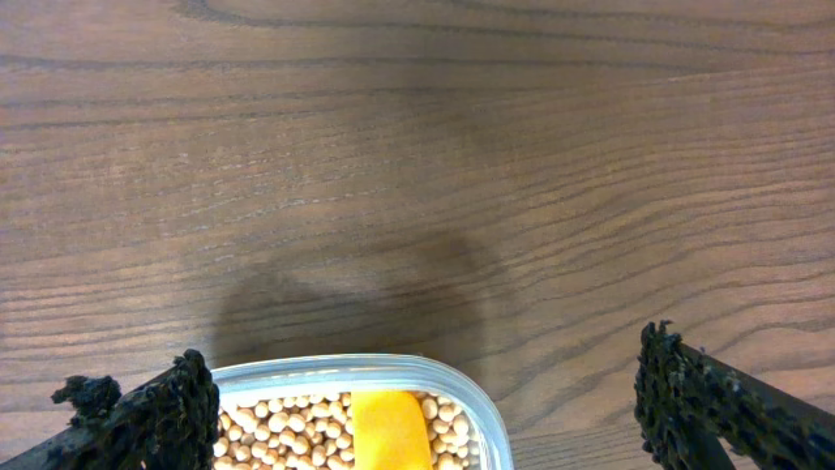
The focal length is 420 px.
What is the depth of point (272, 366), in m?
0.164
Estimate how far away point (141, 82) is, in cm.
22.7
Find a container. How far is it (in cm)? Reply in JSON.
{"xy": [346, 372], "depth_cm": 16.2}
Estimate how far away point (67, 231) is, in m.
0.224
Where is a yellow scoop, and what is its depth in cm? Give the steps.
Location: (389, 424)
Edges: (355, 430), (425, 430)
Apparent size = 425 - 355 = 70 px
Real size: about 2.9 cm
Distance from the camera = focal length * real size / apparent size = 420 * 2.9 / 70 = 17.4 cm
